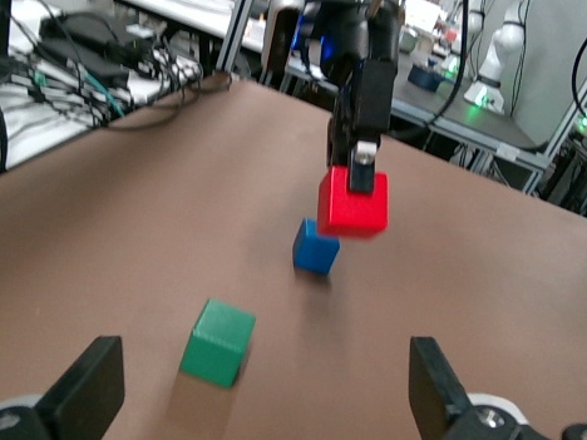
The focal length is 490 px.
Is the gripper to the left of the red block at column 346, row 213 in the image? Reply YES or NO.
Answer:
YES
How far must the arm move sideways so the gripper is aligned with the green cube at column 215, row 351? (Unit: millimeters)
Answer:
Left 61 mm
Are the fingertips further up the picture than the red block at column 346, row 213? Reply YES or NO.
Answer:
NO
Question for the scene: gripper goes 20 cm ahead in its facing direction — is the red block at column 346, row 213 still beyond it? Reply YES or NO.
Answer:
YES
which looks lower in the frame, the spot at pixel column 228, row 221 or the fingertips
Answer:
The fingertips
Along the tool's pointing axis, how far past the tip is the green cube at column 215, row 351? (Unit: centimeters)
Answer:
Approximately 23.9 cm
